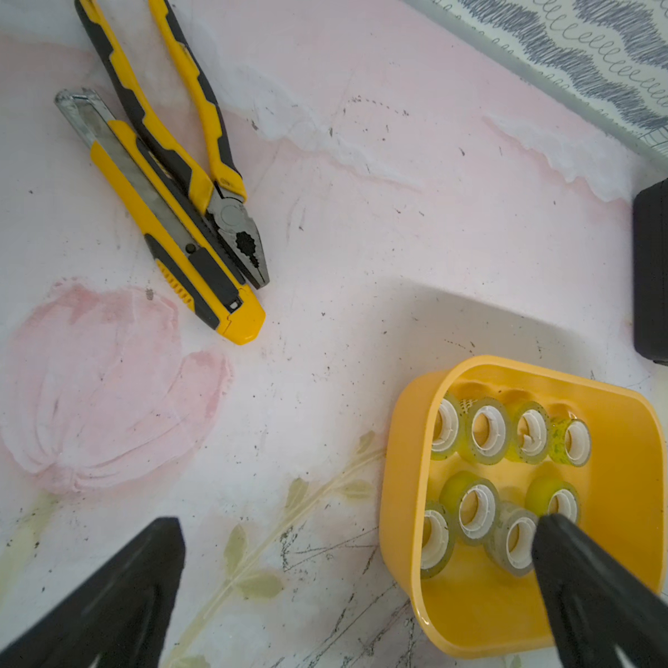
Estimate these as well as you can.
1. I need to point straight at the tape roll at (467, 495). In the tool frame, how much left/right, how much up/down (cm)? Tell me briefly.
The gripper should go 8.6 cm right and 15.8 cm down.
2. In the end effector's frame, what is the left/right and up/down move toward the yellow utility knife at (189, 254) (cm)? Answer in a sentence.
It's 9.8 cm left and 2.4 cm up in the gripper's frame.
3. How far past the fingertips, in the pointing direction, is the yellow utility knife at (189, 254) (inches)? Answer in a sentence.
Along the gripper's pointing direction, the yellow utility knife at (189, 254) lies ahead of the fingertips by 5.9 in.
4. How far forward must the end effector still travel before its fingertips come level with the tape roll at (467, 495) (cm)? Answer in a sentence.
Moving straight along its axis, the tool tip reaches the level of the tape roll at (467, 495) after 14.5 cm.
